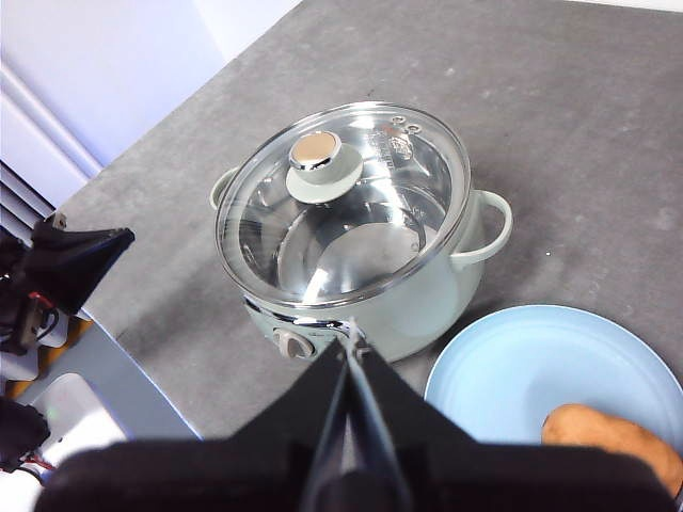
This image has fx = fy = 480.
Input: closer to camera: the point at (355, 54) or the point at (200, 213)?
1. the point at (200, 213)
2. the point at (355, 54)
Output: 1. the point at (200, 213)
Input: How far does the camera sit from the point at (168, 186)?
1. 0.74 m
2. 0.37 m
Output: 1. 0.74 m
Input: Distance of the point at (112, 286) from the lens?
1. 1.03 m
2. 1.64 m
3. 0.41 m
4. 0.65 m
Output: 4. 0.65 m
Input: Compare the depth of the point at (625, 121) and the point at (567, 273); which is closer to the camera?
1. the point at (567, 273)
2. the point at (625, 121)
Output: 1. the point at (567, 273)
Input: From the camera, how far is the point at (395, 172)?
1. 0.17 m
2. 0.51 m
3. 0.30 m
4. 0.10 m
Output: 2. 0.51 m
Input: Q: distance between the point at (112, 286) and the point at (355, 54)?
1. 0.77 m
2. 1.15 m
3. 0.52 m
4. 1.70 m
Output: 3. 0.52 m
